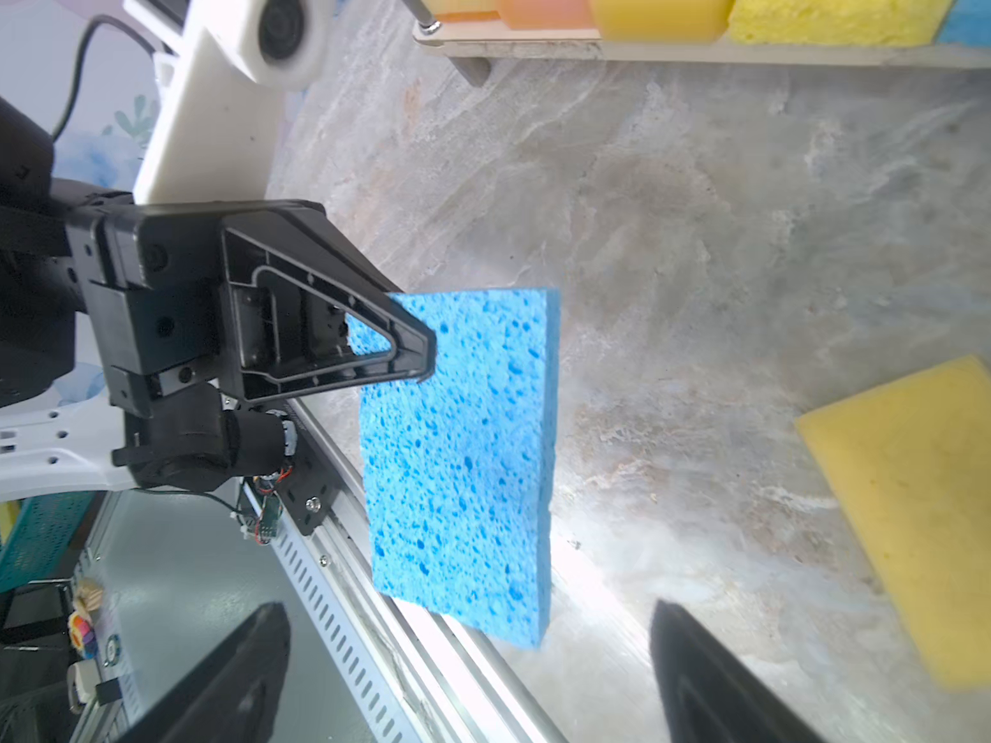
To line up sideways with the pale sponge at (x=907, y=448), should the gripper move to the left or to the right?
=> right
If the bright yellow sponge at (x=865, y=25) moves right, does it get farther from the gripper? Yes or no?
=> Yes.
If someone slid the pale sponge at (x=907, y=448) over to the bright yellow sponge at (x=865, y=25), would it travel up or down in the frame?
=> up
